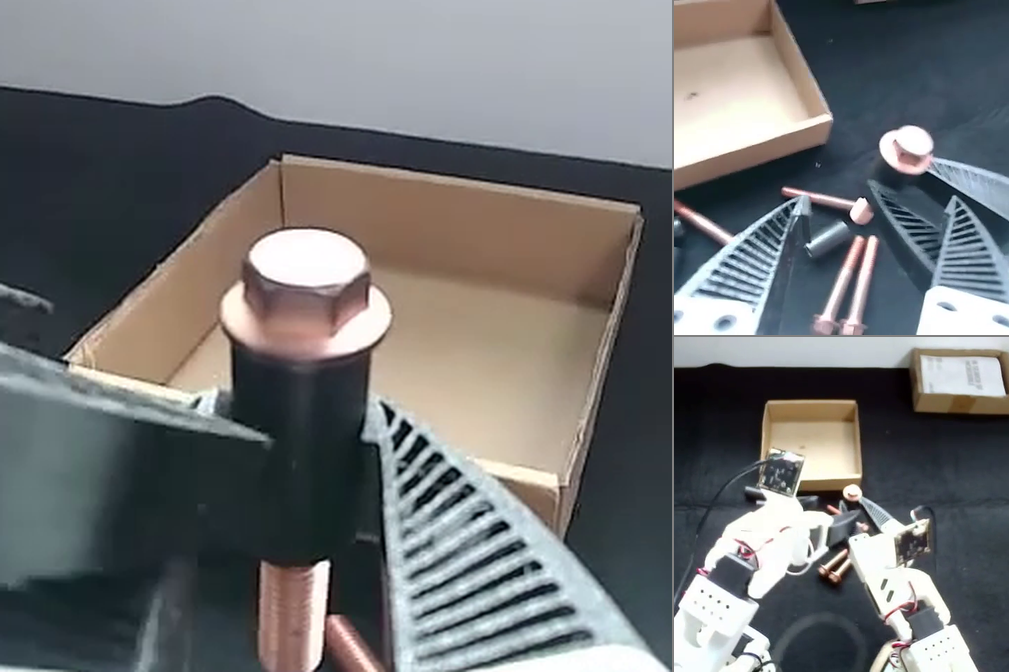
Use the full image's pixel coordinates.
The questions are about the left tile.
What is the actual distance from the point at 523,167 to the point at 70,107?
0.32 m

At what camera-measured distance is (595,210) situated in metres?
0.34

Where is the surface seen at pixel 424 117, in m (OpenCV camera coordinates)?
(0.049, -0.120, 0.490)

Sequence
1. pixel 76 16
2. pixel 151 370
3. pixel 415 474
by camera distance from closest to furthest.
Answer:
pixel 415 474
pixel 151 370
pixel 76 16

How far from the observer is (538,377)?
0.34 m

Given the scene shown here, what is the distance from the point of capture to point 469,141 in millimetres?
488

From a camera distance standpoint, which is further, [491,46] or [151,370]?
[491,46]

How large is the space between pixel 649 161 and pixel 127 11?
31.0 centimetres

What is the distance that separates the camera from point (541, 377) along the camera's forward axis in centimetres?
34.1

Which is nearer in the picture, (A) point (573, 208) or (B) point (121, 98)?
(A) point (573, 208)

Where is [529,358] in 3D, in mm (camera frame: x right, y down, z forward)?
(74, 9, 349)

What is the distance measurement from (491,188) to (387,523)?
0.28 m

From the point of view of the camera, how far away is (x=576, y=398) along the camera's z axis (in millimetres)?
331

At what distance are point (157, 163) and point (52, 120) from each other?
122 millimetres

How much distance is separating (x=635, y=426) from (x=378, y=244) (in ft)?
0.45

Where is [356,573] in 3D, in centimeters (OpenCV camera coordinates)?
(0.6, 7.2, 27.8)

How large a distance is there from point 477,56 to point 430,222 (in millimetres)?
126

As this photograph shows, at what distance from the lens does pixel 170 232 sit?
44.5cm

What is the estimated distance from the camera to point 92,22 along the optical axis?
53.8cm

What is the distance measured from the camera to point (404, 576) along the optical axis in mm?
96

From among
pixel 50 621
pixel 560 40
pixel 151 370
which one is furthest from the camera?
pixel 560 40

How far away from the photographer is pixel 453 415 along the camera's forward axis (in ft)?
1.08

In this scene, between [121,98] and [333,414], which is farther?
[121,98]
